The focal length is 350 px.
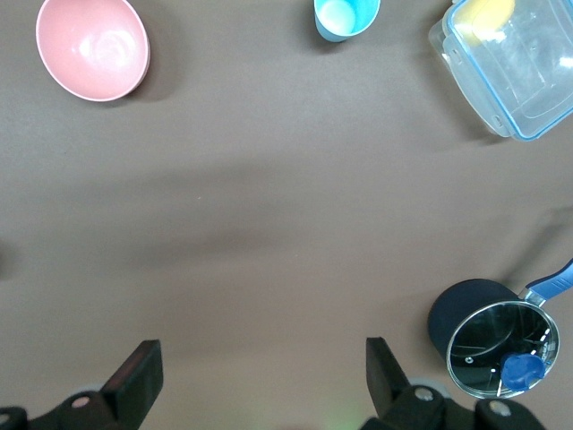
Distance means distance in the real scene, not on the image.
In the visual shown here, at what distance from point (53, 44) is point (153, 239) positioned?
0.294 meters

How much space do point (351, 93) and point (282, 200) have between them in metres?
0.185

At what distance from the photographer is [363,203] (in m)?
0.540

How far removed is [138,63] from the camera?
46.0 centimetres

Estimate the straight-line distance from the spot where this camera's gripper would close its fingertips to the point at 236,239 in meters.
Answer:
0.395

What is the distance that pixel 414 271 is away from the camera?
1.883ft

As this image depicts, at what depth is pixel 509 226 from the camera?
0.555 m

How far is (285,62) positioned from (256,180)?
0.172 metres

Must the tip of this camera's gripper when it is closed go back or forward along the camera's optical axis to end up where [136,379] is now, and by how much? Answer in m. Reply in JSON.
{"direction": "back", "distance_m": 0.040}

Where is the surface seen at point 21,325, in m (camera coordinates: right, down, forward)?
(-0.457, 0.187, 0.586)

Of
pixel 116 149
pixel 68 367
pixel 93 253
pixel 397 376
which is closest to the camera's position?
pixel 397 376

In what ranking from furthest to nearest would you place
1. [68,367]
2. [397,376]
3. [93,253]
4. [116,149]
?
[68,367] > [93,253] > [116,149] > [397,376]

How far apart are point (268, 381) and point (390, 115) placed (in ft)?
1.642

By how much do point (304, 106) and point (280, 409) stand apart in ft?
1.785

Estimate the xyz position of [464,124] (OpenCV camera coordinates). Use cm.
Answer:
(26.0, -13.7, 51.0)

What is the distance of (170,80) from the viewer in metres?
0.485

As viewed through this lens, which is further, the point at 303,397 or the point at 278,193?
the point at 303,397

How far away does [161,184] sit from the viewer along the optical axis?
1.723ft

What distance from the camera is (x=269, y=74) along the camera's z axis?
1.594 feet

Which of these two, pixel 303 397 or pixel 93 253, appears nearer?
pixel 93 253

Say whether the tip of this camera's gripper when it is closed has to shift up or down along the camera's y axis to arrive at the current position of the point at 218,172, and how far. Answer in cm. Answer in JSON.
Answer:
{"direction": "up", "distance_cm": 12.6}

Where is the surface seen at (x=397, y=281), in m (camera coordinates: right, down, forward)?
(0.181, 0.109, 0.578)

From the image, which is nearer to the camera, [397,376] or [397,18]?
[397,376]

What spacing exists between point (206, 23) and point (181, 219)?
0.281 metres

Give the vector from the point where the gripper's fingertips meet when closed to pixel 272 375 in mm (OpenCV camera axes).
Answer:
(-18, 229, 461)

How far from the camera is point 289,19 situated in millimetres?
467

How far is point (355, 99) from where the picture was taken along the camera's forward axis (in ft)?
1.631
